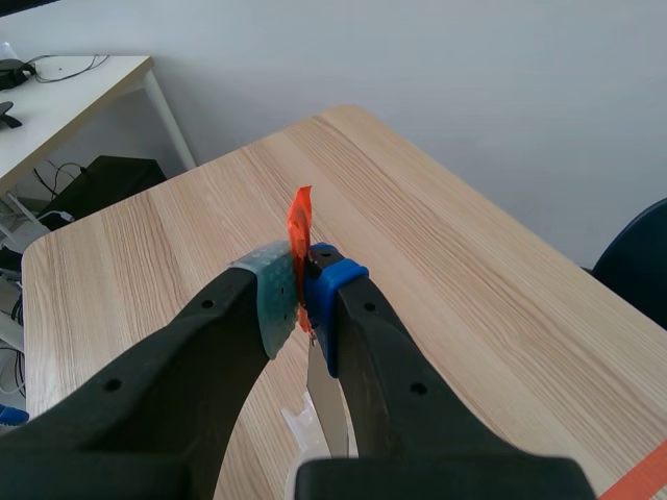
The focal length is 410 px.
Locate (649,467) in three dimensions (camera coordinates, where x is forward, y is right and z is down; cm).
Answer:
(33.7, 25.9, 18.4)

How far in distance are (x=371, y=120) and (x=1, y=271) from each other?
1.168 meters

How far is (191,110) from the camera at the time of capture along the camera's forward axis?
3.684 feet

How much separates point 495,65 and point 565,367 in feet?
1.998

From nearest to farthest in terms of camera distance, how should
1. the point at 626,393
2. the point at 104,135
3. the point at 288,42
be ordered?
1. the point at 626,393
2. the point at 288,42
3. the point at 104,135

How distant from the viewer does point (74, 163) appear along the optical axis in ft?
4.196

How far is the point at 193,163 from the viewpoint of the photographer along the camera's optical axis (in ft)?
4.131

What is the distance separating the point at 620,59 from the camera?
0.707 metres

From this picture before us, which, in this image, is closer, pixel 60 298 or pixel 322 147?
pixel 60 298

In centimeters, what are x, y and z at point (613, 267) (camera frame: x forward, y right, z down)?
(46.7, 31.6, 2.2)

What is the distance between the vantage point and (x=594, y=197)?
3.008 feet

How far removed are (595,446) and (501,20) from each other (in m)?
0.691

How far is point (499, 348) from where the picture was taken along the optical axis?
42.2 centimetres

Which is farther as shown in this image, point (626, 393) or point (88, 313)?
point (88, 313)

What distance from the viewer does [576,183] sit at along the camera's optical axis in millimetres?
906

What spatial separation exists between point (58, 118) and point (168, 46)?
1.002ft

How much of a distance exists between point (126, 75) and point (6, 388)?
3.354ft

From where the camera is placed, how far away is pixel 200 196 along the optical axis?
2.134 ft

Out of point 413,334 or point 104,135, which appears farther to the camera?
point 104,135

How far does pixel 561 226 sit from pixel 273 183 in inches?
29.67

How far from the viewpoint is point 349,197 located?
1.983 feet

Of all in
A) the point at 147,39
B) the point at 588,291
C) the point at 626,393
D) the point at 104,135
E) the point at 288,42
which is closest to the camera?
the point at 626,393

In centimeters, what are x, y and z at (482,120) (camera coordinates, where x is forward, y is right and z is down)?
(87.3, 30.5, -27.5)
